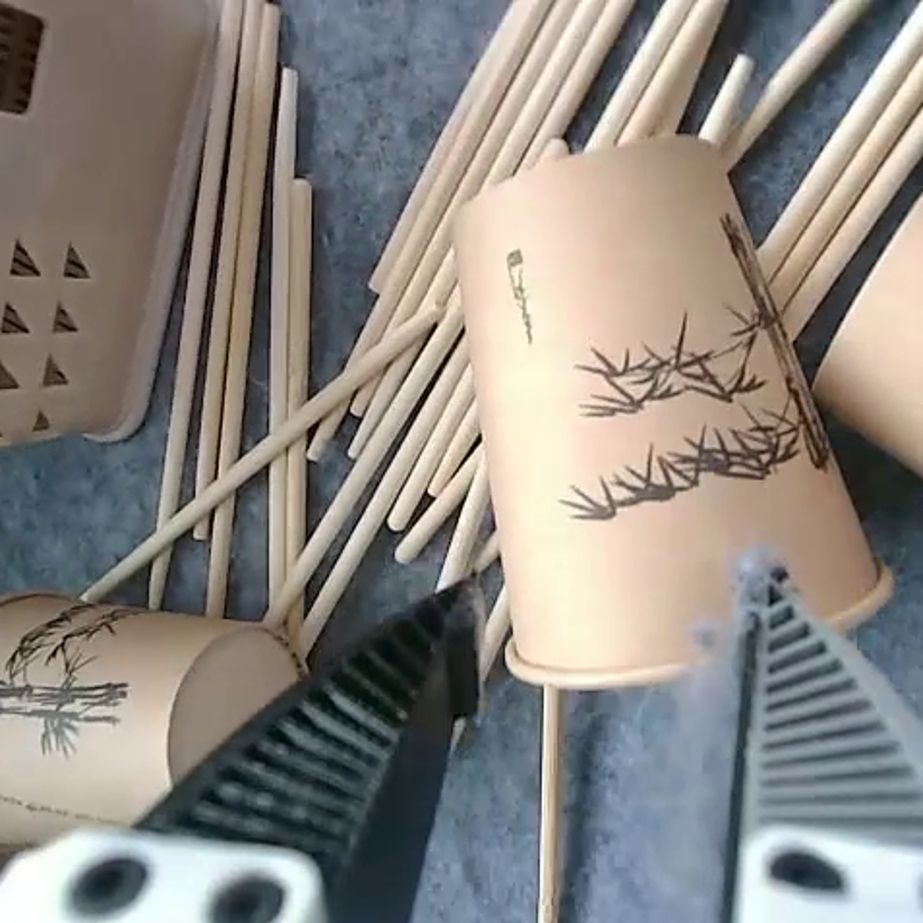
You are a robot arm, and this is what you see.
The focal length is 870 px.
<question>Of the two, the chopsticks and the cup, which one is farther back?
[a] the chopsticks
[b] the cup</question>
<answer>a</answer>
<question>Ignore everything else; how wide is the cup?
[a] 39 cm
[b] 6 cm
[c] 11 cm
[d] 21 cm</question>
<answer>b</answer>
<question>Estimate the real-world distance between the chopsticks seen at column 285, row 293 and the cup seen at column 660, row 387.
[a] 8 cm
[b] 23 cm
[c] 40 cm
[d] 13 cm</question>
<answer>d</answer>
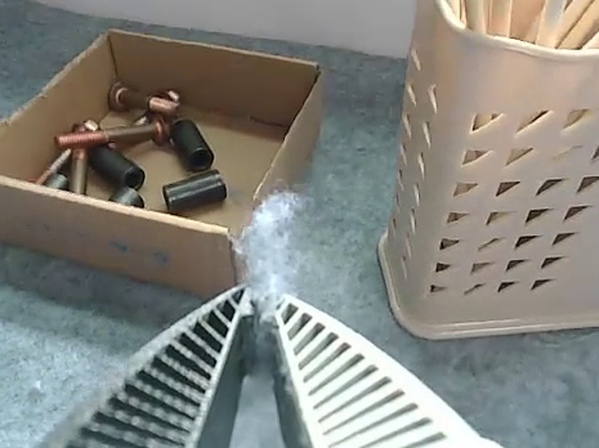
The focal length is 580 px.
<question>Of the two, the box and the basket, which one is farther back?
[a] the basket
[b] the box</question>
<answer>b</answer>
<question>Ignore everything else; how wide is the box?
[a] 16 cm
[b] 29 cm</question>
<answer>a</answer>
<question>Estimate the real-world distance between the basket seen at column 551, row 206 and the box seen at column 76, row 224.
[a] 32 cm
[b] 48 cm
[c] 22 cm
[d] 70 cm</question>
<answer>c</answer>
